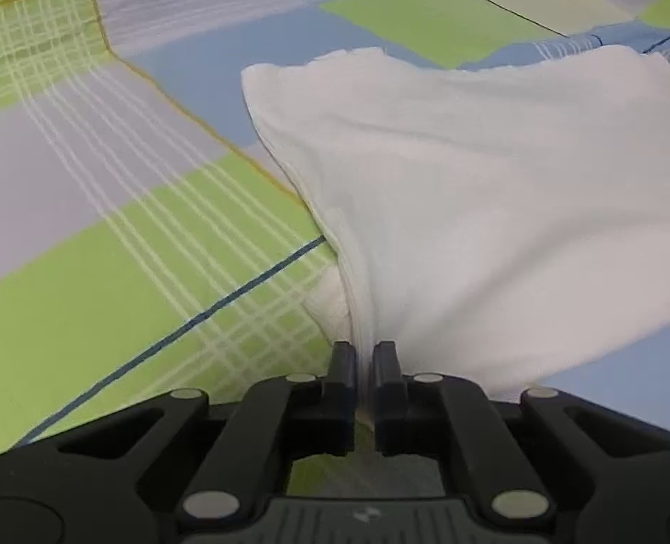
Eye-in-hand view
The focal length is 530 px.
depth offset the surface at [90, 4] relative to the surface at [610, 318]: 0.120 meters
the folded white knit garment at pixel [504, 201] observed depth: 0.243 meters
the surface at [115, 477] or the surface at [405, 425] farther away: The surface at [405, 425]
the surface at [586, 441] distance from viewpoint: 0.074 meters
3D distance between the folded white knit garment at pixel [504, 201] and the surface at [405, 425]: 0.169 meters
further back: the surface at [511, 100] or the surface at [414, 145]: The surface at [511, 100]
